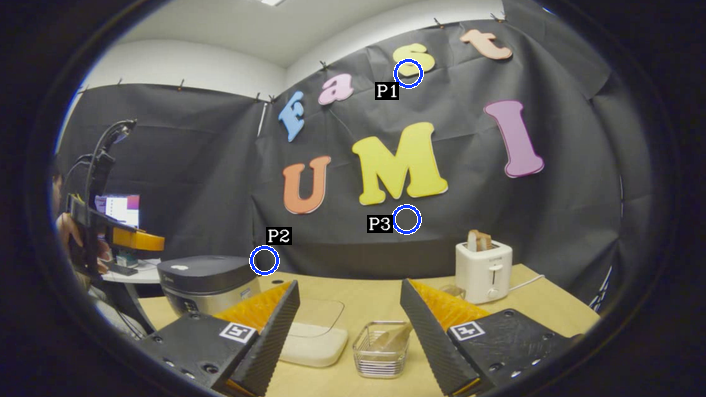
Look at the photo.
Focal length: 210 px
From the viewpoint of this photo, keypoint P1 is 76 cm away.
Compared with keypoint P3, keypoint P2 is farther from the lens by 42 cm.
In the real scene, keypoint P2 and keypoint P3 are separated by 92 cm, point to point.
